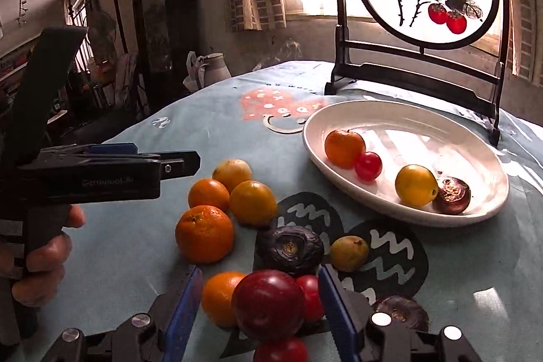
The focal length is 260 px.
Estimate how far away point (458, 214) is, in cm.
18.4
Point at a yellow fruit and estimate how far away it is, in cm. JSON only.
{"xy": [415, 185], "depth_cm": 18.6}
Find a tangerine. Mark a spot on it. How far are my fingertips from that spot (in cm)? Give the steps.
Where the fingertips would meet: pixel (264, 276), depth ≈ 12.9 cm
Tangerine: pixel (204, 232), depth ≈ 17.9 cm
Ahead = object depth - fingertip depth = 17.9 - 12.9 = 5.0 cm
Right of the fingertips ≈ -4.3 cm
Down from the fingertips ≈ -1.8 cm
Distance = √(ahead² + right² + down²) = √(5.0² + (-4.3)² + (-1.8)²) = 6.8 cm
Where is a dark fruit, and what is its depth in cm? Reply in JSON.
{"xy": [452, 200], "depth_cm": 18.0}
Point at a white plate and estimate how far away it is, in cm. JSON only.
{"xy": [406, 134], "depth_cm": 30.9}
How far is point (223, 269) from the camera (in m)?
0.191
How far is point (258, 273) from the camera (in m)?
0.124
